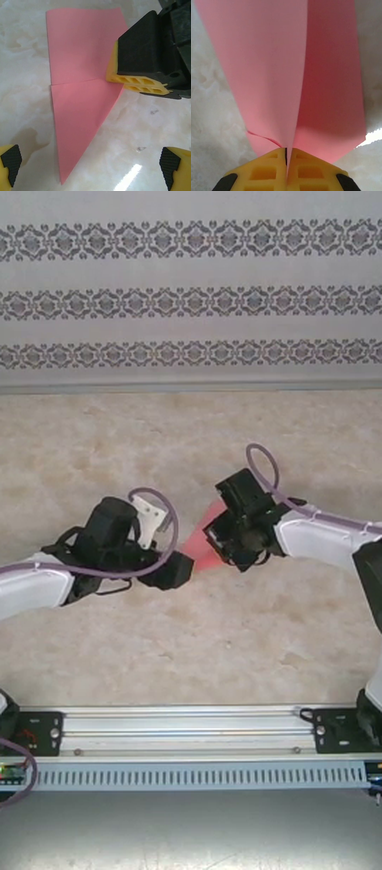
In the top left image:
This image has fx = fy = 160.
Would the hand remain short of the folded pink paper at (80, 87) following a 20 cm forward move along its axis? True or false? false
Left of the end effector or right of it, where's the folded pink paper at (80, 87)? My answer: left.
